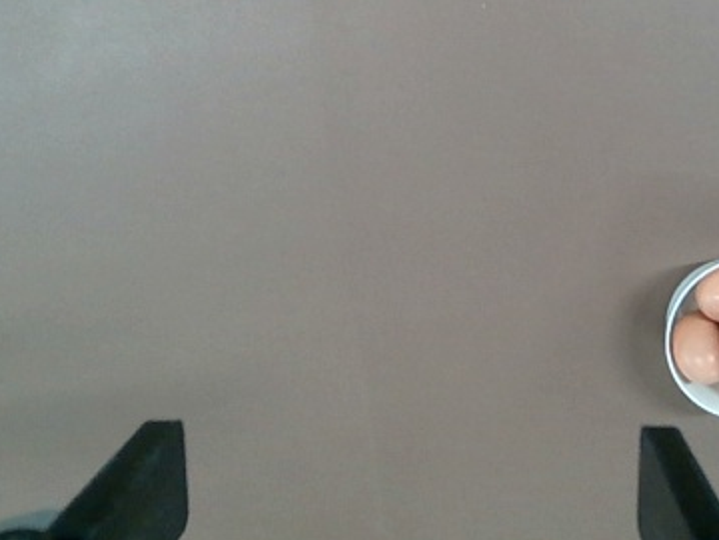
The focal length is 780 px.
- how far ahead along the gripper direction is the bowl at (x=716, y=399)
(1) 9 cm
(2) 18 cm
(3) 36 cm
- 3
- For alignment with the bowl, would you move the gripper left or right?
(1) left
(2) right
- 2
